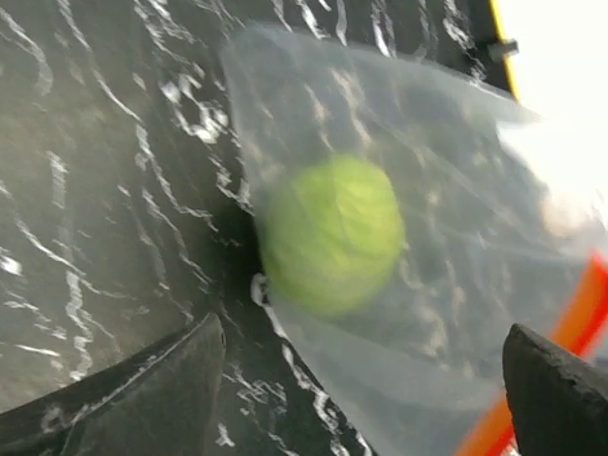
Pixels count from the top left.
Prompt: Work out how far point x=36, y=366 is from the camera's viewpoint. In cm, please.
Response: approximately 29.3 cm

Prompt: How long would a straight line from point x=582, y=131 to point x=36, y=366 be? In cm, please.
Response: approximately 52.4 cm

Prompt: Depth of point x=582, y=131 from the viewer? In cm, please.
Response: approximately 55.3 cm

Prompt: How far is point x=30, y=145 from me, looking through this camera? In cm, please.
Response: approximately 29.6 cm

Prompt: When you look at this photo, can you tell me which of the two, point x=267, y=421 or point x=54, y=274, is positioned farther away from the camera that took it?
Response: point x=267, y=421

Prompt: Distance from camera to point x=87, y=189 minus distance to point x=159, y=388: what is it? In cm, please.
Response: approximately 20.4 cm

